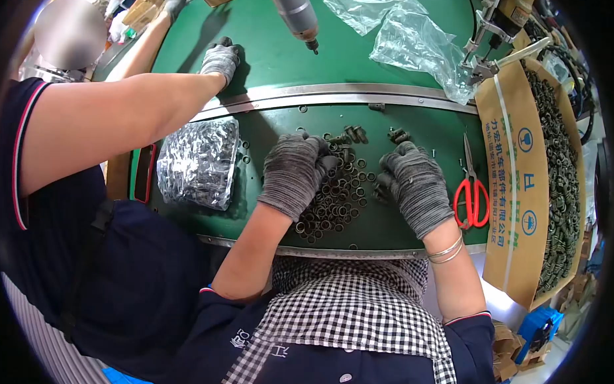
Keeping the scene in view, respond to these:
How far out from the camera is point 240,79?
368 mm

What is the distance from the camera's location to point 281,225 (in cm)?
25.3

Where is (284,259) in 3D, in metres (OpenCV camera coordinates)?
(-0.052, 0.156, 0.455)

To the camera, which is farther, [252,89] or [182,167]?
[252,89]

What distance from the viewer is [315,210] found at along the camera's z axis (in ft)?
1.054

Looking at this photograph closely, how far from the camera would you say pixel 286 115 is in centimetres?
35.3

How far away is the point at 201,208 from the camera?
381mm

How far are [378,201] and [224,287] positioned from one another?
0.891ft

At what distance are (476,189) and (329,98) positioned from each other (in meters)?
0.318

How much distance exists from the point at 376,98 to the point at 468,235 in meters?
0.297

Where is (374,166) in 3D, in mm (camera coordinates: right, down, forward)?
(111, -41, 320)

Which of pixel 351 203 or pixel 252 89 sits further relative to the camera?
pixel 252 89

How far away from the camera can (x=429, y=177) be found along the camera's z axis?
0.219 metres

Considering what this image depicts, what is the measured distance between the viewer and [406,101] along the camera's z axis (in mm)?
304

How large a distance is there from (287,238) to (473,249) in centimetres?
35.4

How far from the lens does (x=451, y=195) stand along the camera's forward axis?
292 millimetres

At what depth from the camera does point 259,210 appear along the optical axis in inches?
9.91

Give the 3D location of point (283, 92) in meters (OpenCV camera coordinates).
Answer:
(-0.044, -0.185, 0.350)

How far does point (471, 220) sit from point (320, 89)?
358 mm

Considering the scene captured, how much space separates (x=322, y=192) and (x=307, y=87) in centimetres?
19.2
